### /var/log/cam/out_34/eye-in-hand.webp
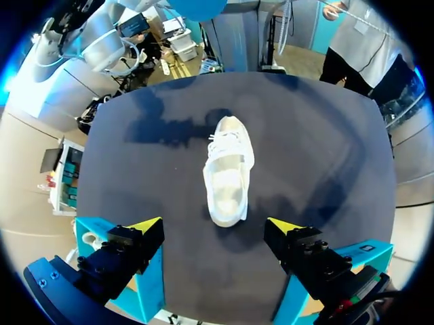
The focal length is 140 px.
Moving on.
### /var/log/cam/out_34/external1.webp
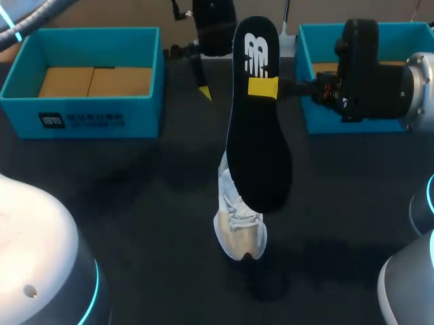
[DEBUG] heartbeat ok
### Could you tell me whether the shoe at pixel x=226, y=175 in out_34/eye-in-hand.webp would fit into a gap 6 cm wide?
No.

